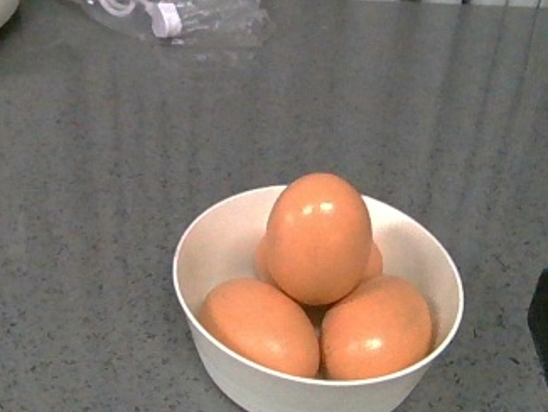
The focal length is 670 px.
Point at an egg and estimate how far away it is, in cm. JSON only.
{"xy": [247, 313], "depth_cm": 26.6}
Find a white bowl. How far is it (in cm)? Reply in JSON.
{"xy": [216, 250], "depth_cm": 31.4}
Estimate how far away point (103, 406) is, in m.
0.275
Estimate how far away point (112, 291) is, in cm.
33.3
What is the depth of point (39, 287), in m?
0.335
